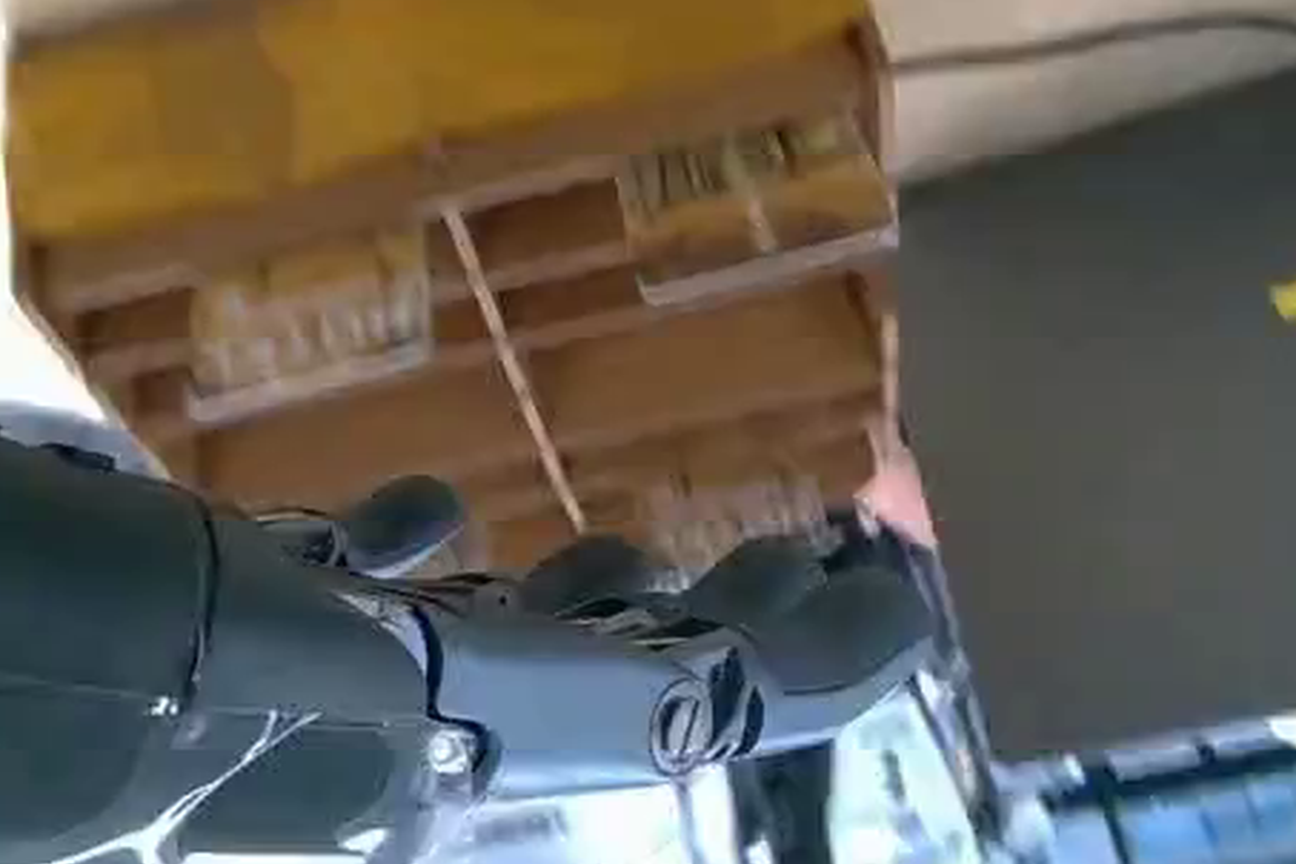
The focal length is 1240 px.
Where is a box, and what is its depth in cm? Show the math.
Location: (450, 104)
Endpoints: (78, 357), (884, 139)
Size in pixels = √((884 - 78)² + (357 - 139)²) = 835 px
Actual size ≈ 20.5 cm
Depth = focal length × actual size / size in pixels = 1240 × 20.5 / 835 = 30.4 cm
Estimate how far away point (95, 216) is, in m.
0.295
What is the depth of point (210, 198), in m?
0.292
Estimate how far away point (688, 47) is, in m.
0.284
